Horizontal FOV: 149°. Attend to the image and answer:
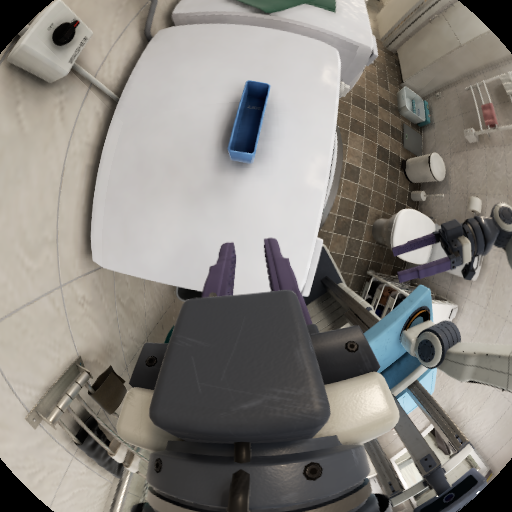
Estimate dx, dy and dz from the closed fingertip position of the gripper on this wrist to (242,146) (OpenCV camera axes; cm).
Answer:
(-1.6, -17.1, 11.5)

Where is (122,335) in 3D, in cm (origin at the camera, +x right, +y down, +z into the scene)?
(-43.6, 26.0, 50.3)

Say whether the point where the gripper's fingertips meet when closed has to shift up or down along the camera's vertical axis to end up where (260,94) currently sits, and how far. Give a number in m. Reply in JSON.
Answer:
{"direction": "up", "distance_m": 0.264}

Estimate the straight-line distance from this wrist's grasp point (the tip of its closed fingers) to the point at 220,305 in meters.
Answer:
0.123

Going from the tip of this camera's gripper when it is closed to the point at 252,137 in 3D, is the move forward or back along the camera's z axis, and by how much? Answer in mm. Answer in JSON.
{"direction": "forward", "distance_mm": 112}

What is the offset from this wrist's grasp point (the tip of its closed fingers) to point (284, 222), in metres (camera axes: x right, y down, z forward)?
(0.052, -0.049, 0.149)

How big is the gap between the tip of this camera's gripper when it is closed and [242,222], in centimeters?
15.4

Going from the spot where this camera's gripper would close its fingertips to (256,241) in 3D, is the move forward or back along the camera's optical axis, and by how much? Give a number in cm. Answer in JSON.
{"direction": "forward", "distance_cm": 15.3}

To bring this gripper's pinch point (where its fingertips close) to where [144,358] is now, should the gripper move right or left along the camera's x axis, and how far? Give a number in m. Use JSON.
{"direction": "left", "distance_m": 0.034}

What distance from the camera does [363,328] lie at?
719 millimetres

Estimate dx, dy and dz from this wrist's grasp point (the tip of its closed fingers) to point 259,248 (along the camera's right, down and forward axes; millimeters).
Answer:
(11, -6, 156)

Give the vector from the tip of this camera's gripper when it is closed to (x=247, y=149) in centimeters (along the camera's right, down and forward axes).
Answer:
(-0.8, -16.6, 11.6)

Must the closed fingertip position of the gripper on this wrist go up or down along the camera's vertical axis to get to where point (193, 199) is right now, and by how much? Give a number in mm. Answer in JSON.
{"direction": "up", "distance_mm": 86}

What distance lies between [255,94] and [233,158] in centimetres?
12.9

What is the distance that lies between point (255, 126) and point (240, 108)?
0.050 metres

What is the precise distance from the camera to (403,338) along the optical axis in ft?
1.281

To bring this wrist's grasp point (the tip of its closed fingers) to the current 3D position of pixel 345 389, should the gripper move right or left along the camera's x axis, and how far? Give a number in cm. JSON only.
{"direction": "right", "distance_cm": 2.9}

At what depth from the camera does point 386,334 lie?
0.401 meters

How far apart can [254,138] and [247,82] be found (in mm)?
98

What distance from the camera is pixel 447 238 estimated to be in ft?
0.714
